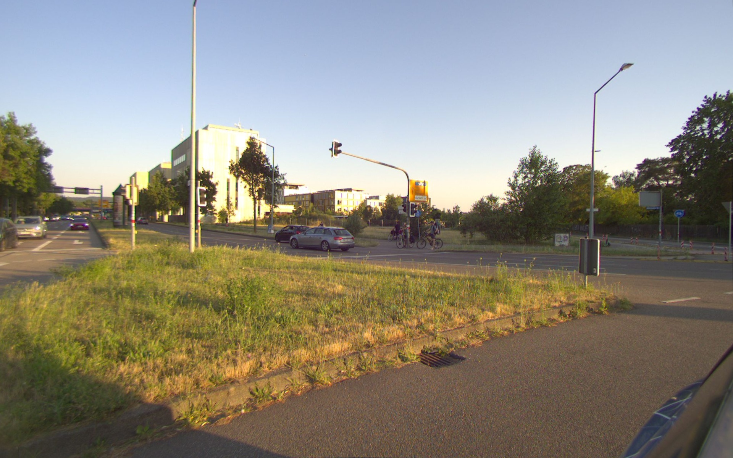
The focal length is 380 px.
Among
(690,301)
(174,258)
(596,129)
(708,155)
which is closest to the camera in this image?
(690,301)

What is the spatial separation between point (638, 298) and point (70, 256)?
1959 cm

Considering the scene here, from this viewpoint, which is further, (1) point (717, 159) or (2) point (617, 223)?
(2) point (617, 223)

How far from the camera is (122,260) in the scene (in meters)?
11.5

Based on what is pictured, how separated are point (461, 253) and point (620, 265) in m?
7.50

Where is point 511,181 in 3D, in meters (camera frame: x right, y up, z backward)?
(12.60, 3.52, -31.94)

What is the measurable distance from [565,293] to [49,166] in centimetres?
6134

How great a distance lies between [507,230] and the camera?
3225 centimetres

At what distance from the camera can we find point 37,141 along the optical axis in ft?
155

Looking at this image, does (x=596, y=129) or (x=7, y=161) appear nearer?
(x=596, y=129)

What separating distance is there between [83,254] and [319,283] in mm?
14272

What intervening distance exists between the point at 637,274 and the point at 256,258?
12318 mm

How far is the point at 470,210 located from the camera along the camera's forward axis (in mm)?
31603

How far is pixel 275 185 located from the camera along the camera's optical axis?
147ft

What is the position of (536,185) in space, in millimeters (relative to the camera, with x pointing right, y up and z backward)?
(14304, 3072, -31037)

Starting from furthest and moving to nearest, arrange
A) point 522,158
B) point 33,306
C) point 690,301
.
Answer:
point 522,158 > point 690,301 > point 33,306

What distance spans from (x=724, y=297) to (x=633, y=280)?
2.29 meters

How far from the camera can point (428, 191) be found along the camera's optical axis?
2695 centimetres

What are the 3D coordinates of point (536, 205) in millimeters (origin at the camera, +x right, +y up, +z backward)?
(14223, 1517, -30834)

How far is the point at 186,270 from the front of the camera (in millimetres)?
9585

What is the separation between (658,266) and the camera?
15020 mm

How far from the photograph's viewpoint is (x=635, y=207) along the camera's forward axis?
64239mm
